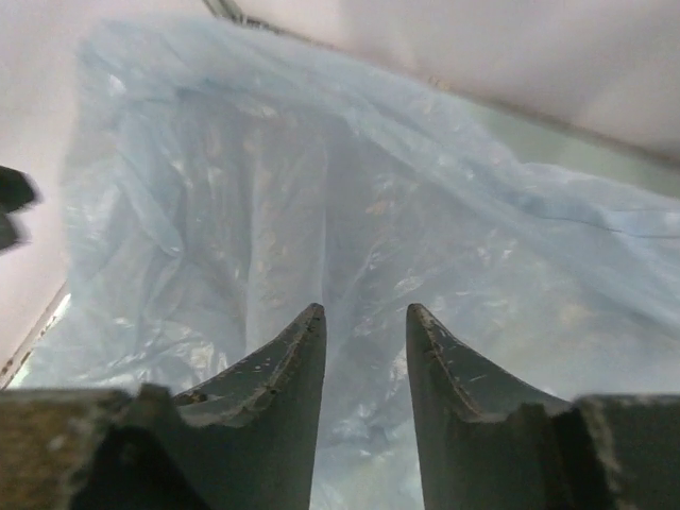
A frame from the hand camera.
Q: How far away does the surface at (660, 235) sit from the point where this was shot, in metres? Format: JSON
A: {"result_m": 0.369}
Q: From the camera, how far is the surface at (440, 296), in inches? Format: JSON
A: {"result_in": 17.1}
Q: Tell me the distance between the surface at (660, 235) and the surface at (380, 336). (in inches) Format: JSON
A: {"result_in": 10.2}
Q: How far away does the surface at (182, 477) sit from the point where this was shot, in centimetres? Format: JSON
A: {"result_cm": 4.0}
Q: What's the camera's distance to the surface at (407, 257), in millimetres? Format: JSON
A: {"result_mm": 455}
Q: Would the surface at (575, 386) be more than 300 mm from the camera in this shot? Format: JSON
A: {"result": true}
